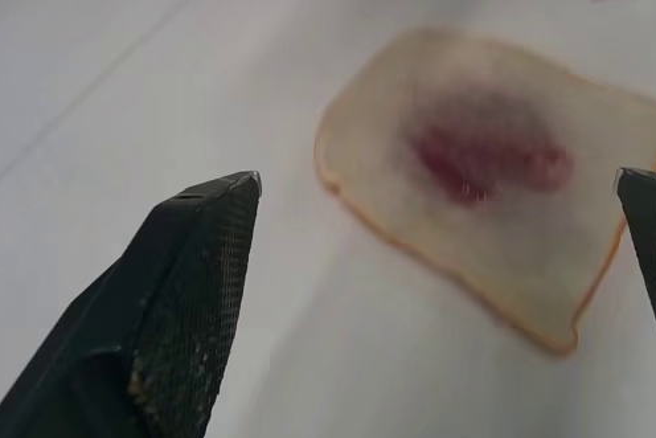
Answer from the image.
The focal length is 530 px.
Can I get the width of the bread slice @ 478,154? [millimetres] ~130 millimetres
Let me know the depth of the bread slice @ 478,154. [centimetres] ~20.9 centimetres
